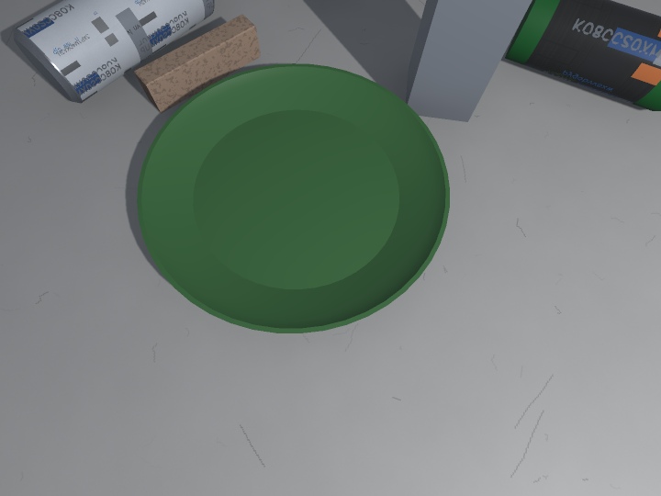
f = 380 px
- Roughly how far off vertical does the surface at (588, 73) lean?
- Approx. 6°.
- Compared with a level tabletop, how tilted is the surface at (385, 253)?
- Approx. 25°.
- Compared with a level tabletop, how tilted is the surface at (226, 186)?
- Approx. 0°.
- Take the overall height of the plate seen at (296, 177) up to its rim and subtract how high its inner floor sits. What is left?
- Approx. 1.5 centimetres.
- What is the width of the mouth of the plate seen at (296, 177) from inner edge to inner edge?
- Approx. 19.3 centimetres.
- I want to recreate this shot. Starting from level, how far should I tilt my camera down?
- Approx. 67°.
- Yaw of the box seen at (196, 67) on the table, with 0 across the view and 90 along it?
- Approx. 41°.
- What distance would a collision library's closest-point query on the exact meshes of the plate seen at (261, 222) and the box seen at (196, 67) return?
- Approx. 1.7 centimetres.
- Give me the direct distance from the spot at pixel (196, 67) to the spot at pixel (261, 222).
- Approx. 12.6 centimetres.
